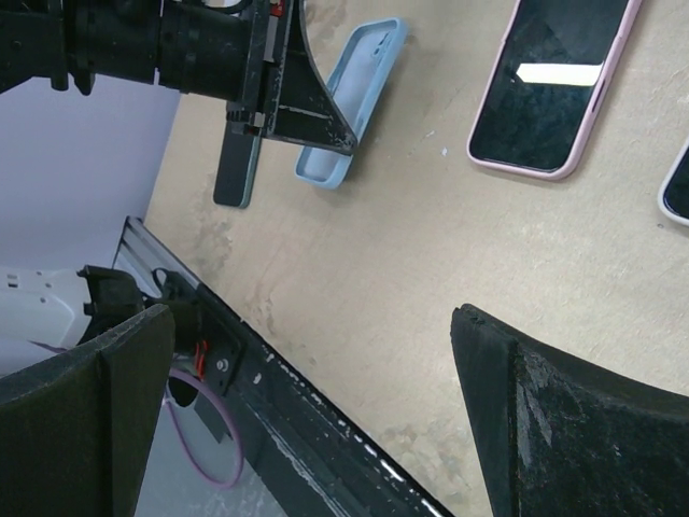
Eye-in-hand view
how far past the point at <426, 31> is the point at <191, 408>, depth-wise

~158 mm

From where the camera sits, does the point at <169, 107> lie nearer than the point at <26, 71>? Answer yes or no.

No

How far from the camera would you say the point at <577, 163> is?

~296 mm

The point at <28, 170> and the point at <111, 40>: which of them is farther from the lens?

The point at <28, 170>

